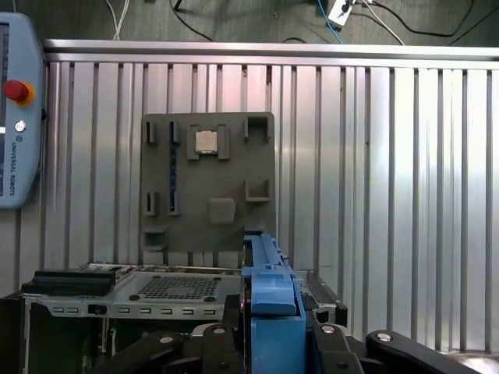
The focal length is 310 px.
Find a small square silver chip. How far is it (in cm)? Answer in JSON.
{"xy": [206, 142], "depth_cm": 47.4}
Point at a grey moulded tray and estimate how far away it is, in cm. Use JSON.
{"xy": [206, 187], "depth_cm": 48.4}
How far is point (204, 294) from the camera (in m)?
0.35
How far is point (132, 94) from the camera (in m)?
0.50
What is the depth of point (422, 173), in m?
0.50
